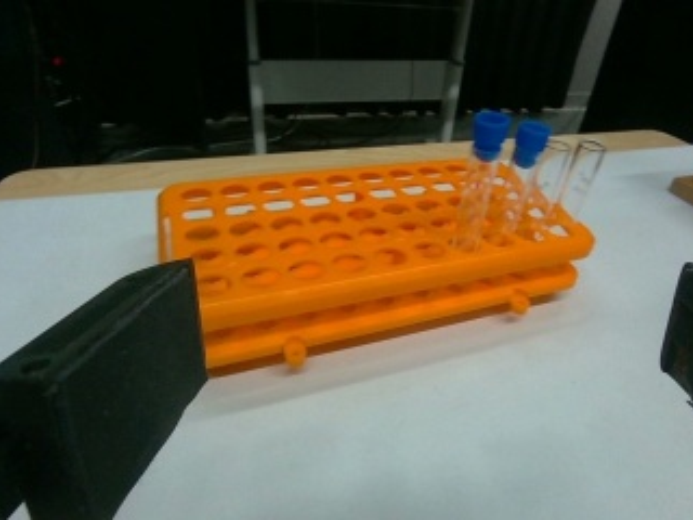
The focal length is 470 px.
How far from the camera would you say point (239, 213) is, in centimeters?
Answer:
29.1 cm
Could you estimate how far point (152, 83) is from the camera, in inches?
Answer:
64.7 in
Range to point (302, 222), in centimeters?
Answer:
27.5 cm
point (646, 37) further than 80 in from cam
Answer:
no
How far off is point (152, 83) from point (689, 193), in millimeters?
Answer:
1655 mm
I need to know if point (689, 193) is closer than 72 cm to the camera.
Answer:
yes
